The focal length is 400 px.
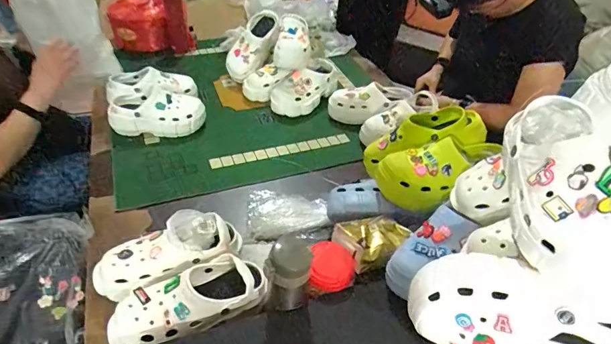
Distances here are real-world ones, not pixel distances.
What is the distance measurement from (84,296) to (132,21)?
0.936m

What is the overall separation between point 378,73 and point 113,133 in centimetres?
93.7

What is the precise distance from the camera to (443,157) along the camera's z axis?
2.496ft

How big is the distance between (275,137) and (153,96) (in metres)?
0.343

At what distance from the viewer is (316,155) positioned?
3.580ft

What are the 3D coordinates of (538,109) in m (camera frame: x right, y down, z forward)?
(0.294, -0.078, 0.512)

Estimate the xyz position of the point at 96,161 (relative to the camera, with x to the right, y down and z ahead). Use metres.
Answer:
(-0.537, -0.027, 1.016)

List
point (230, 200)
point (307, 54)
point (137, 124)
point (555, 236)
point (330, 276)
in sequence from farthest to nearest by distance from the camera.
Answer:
1. point (307, 54)
2. point (137, 124)
3. point (230, 200)
4. point (330, 276)
5. point (555, 236)

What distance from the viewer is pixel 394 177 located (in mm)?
771

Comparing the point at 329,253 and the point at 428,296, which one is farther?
the point at 329,253

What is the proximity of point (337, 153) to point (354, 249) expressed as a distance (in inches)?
17.95

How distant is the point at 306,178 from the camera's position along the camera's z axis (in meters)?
1.033

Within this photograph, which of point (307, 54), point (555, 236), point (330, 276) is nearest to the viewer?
point (555, 236)

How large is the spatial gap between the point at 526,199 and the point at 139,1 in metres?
1.301

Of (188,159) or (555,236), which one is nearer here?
(555,236)

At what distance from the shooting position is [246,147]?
1.127m

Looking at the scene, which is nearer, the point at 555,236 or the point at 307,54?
the point at 555,236

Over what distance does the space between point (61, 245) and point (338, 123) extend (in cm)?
76.9

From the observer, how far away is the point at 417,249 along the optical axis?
0.647 metres

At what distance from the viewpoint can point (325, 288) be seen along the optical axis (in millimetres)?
658

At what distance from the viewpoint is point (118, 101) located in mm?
1045

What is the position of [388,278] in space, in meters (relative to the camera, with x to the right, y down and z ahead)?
(0.135, 0.174, 0.657)

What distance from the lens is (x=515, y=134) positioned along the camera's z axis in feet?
1.725
